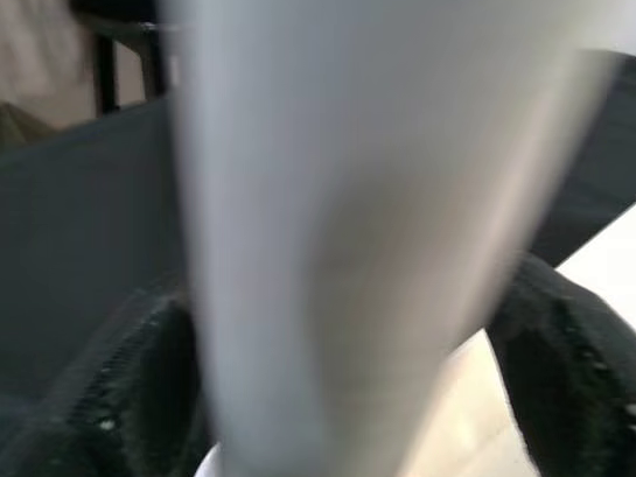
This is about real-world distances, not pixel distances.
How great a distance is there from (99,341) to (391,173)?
49 millimetres

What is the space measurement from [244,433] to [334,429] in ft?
0.045

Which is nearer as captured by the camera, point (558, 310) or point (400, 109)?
point (400, 109)

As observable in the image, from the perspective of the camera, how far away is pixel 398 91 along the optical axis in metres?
0.045

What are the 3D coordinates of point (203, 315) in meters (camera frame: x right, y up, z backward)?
(-0.019, -0.012, -0.077)

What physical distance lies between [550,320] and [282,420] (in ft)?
0.135

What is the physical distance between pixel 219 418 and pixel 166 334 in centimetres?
1.5

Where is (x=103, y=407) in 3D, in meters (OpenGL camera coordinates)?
(-0.028, -0.022, -0.061)

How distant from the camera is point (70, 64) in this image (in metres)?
0.816

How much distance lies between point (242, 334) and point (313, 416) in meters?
0.015

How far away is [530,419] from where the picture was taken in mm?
75

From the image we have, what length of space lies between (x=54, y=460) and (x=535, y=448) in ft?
0.219

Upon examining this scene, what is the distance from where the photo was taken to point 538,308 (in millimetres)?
71

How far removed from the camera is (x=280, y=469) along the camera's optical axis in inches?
2.71

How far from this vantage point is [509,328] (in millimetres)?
75

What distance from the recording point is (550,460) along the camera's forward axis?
71mm

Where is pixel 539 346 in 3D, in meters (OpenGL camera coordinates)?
(0.033, -0.016, -0.072)

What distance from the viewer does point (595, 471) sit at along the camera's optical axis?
6.4 cm

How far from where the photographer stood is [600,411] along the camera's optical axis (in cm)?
6.3

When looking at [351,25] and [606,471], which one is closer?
[351,25]
